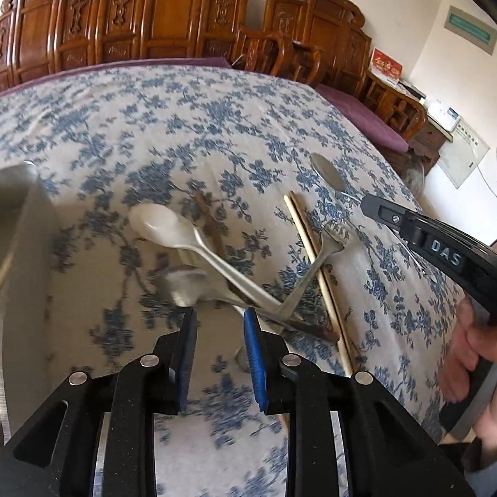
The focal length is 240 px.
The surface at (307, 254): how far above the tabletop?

It's 0 cm up.

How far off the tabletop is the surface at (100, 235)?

Its height is 0 cm.

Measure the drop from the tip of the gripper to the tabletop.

The drop is 3 cm.

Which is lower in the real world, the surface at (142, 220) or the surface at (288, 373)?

The surface at (142, 220) is lower.

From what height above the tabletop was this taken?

It's 16 cm up.

